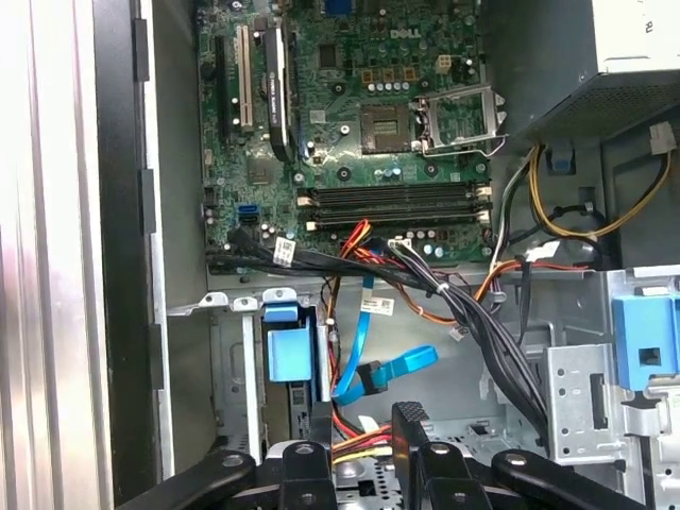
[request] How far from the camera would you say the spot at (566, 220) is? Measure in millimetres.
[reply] 369
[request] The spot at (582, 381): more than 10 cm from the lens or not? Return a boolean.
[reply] true
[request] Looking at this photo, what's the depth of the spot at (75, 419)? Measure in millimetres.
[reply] 367
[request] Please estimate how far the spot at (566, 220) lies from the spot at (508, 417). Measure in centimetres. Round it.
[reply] 18
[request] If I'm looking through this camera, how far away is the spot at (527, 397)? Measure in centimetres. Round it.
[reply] 25
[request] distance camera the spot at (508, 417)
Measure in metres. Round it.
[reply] 0.35
